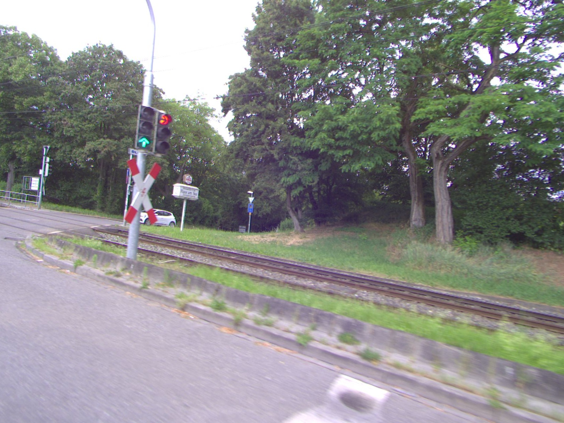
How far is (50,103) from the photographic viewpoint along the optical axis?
26885 mm

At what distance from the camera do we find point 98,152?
104 feet

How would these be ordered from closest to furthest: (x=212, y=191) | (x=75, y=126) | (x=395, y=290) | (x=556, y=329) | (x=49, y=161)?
1. (x=556, y=329)
2. (x=395, y=290)
3. (x=49, y=161)
4. (x=75, y=126)
5. (x=212, y=191)

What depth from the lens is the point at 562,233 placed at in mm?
17034

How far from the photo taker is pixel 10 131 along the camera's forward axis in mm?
29794

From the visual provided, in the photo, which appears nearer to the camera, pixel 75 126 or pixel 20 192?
pixel 75 126

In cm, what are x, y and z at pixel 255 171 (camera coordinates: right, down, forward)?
(-164, -237, 2172)

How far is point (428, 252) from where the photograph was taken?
13.7m

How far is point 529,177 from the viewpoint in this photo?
1466cm

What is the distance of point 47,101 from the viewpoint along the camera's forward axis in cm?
2756

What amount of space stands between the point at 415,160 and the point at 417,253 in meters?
7.02

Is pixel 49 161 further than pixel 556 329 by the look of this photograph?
Yes

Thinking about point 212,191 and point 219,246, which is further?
point 212,191

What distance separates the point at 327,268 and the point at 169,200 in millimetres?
29542

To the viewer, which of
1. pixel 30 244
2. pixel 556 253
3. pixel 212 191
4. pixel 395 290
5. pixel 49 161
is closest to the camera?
pixel 30 244

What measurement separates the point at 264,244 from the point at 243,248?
2595mm

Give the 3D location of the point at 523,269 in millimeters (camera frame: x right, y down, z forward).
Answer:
(8647, 1988, 12455)

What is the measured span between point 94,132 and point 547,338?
3015cm

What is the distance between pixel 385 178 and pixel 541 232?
14.4 metres

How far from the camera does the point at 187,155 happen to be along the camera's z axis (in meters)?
47.1

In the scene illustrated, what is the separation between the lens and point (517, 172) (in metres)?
15.0

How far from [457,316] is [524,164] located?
30.4 feet

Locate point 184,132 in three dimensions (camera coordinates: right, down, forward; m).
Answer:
(-9.83, -7.73, 35.32)
